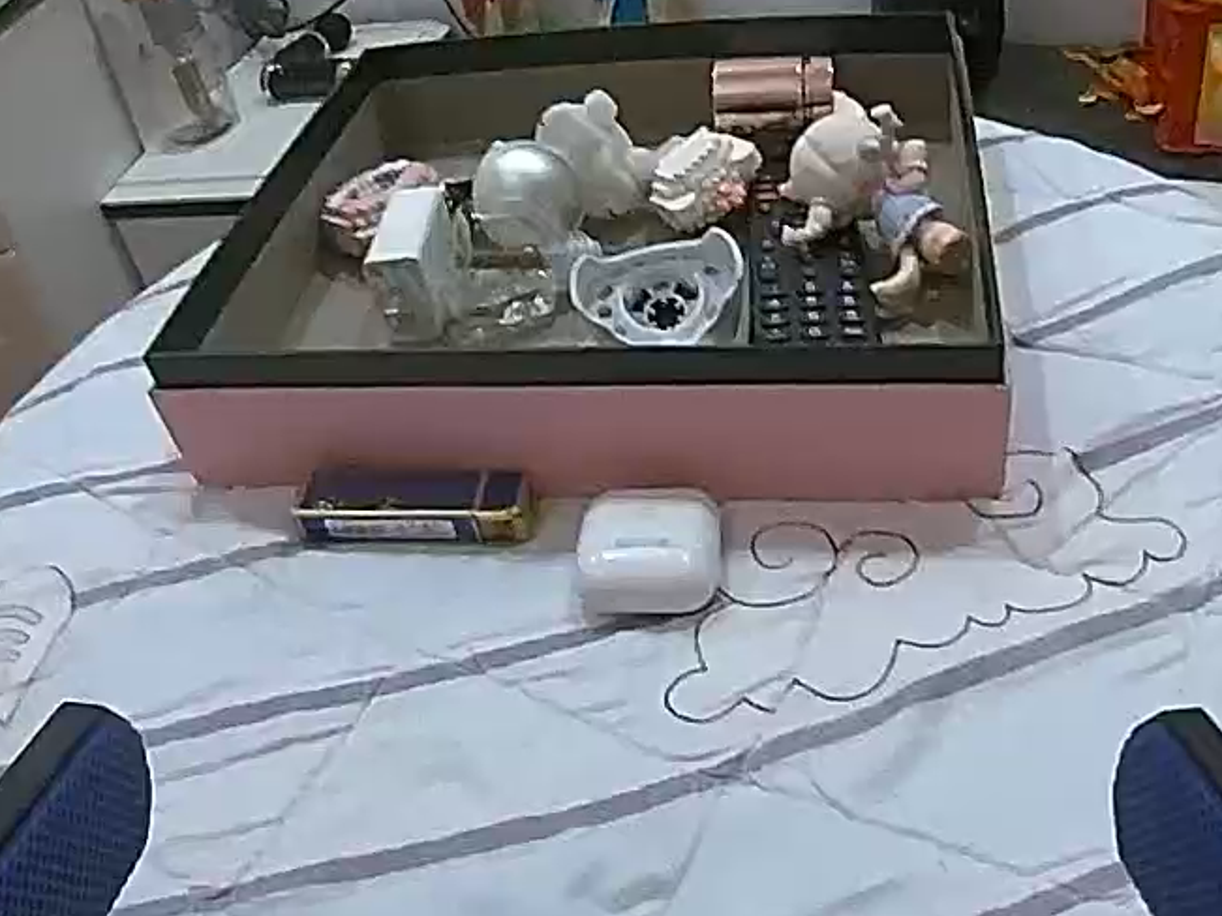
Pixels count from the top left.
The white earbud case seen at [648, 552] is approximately 4.3 cm in width.
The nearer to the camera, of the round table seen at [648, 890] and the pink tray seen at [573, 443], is the round table.
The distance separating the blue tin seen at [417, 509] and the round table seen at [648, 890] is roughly 14.8 cm.
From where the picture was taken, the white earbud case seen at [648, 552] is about 33.2 cm away.
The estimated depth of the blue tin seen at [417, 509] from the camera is 36.5 cm.
